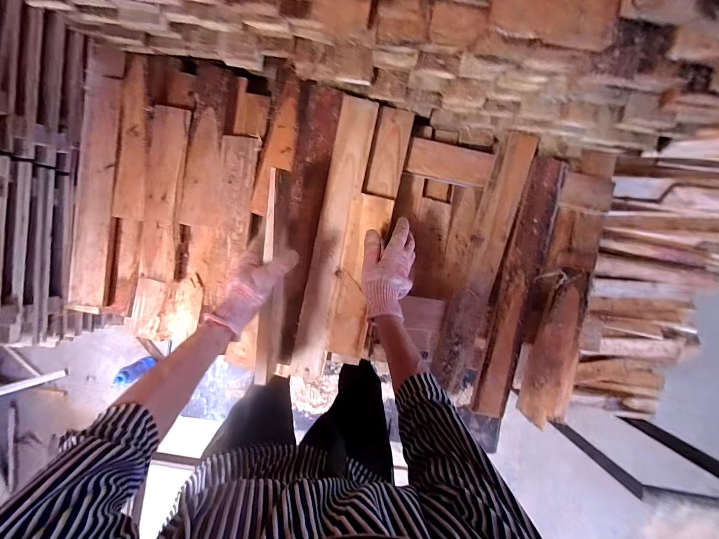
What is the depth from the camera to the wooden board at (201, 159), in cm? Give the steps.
Edges: (211, 107), (195, 226)
True size parallel to the image plane ≈ 21.6 cm
Size in pixels = √((211 − 195)² + (226 − 107)²) = 120 px
Focal length ≈ 320 px
Distance from the camera = focal length × true size / size in pixels = 320 × 21.6 / 120 = 57.6 cm
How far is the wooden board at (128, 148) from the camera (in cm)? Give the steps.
Edges: (141, 55), (127, 218)
True size parallel to the image plane ≈ 29.3 cm
Size in pixels = √((141 − 127)² + (218 − 55)²) = 164 px
Distance from the camera = focal length × true size / size in pixels = 320 × 29.3 / 164 = 57.2 cm
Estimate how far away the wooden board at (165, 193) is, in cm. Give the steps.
Edges: (171, 106), (153, 279)
True size parallel to the image plane ≈ 31.7 cm
Size in pixels = √((171 − 153)² + (279 − 106)²) = 174 px
Distance from the camera = focal length × true size / size in pixels = 320 × 31.7 / 174 = 58.3 cm
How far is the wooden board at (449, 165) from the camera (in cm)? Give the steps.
Edges: (408, 154), (491, 172)
True size parallel to the image plane ≈ 16.2 cm
Size in pixels = √((491 − 408)² + (172 − 154)²) = 85 px
Distance from the camera = focal length × true size / size in pixels = 320 × 16.2 / 85 = 61.0 cm
